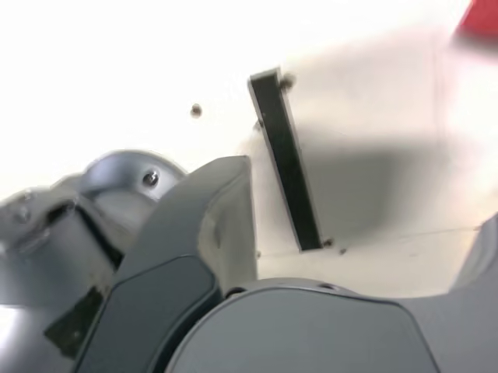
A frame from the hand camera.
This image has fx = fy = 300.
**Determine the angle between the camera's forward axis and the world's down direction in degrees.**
approximately 31 deg

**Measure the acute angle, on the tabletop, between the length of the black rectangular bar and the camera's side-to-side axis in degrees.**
approximately 72 deg

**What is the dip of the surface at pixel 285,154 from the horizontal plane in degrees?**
approximately 0 deg

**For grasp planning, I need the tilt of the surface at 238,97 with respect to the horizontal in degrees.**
approximately 0 deg

